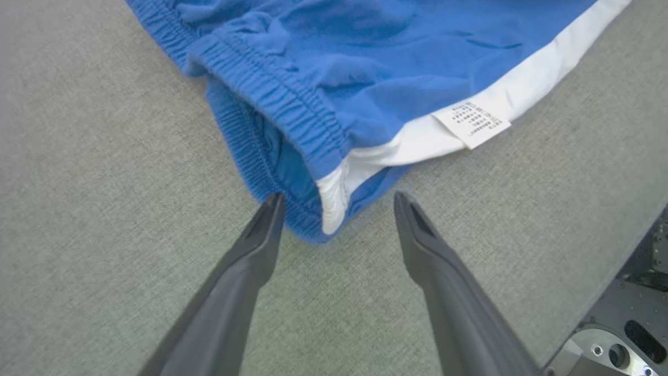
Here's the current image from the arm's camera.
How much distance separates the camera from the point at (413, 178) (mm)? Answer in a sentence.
Seen from the camera, the point at (413, 178) lies at a depth of 146 mm.

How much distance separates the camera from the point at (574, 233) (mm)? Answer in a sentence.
Seen from the camera, the point at (574, 233) lies at a depth of 146 mm.

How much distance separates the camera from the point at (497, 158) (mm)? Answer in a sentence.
Seen from the camera, the point at (497, 158) lies at a depth of 150 mm.

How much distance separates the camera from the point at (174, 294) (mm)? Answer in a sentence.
Seen from the camera, the point at (174, 294) lies at a depth of 131 mm.

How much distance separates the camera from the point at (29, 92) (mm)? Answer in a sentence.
Seen from the camera, the point at (29, 92) lies at a depth of 158 mm.

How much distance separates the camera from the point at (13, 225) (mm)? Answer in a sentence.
Seen from the camera, the point at (13, 225) lies at a depth of 137 mm.

